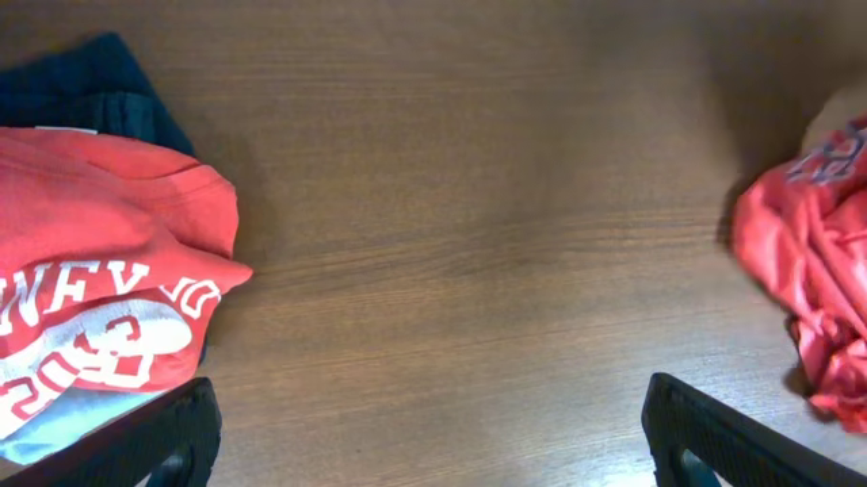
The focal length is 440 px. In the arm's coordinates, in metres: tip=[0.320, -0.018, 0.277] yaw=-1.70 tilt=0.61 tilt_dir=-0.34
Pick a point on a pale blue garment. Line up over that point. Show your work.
Pale blue garment: pixel (33, 433)
Where the gripper would land: (383, 330)
Error right in the image ≈ -0.209 m
Error up in the image ≈ -0.058 m
Image right, in the arm's axes = (cos(yaw), sin(yaw)) = (cos(-1.70), sin(-1.70)) = (-0.129, -0.992)
Image up, in the arm's axes = (-sin(yaw), cos(yaw)) = (0.992, -0.129)
Move = error right × image right + error up × image up = -0.209 × (-0.129, -0.992) + (-0.058) × (0.992, -0.129) = (-0.031, 0.215) m
Goal = tip + move = (0.320, -0.018) + (-0.031, 0.215) = (0.289, 0.197) m
Length of the move = √((-0.031)² + 0.215²) = 0.217 m
Lined up already (within 0.02 m)? 0.217 ≥ 0.02, so no
